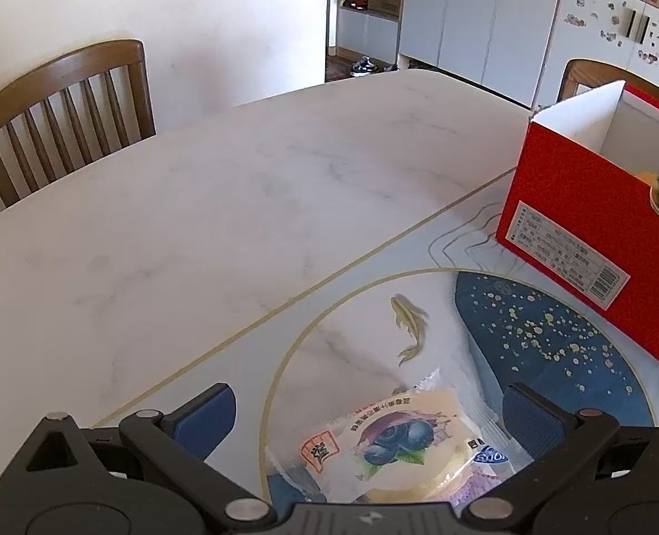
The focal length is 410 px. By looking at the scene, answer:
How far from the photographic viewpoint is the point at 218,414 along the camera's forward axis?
0.379 feet

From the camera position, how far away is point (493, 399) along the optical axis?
0.697 ft

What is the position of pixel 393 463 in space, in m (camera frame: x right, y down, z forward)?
(0.025, 0.080, 0.154)

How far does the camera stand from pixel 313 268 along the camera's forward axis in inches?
10.79

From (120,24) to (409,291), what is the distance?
0.986 meters

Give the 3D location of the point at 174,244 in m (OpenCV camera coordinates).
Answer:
(-0.109, -0.017, 0.276)

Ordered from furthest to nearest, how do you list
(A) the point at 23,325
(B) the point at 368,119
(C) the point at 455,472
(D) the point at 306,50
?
(D) the point at 306,50 → (B) the point at 368,119 → (A) the point at 23,325 → (C) the point at 455,472

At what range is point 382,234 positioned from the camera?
307mm

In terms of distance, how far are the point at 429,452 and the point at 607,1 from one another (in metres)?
1.949

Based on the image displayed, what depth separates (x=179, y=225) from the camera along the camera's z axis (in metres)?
0.291

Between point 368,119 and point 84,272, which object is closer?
point 84,272

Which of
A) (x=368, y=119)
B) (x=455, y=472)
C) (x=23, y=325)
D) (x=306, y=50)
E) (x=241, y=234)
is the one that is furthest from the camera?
(x=306, y=50)

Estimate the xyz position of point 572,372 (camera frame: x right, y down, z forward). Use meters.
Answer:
(0.153, 0.066, 0.224)

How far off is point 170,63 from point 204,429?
3.577 feet

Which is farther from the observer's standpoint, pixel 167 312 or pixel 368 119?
pixel 368 119

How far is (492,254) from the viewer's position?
30.0 cm

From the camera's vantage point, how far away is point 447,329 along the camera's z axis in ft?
0.814

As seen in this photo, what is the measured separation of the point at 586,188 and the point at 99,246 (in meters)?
0.331

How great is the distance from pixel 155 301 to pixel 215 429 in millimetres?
148

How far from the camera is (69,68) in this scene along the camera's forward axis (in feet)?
2.431

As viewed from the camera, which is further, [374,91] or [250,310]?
[374,91]

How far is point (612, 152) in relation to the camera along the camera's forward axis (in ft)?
1.295

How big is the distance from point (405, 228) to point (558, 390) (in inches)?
6.50
